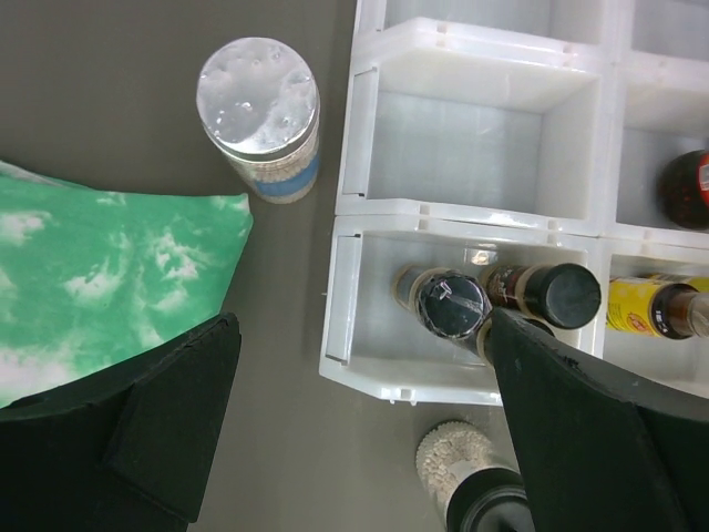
With the gripper as reference, the silver-lidded jar at (257, 89) sits to the left.
Only counting the approach direction, the silver-lidded jar at (257, 89) is forward of the fingertip plane by 0.111 m.
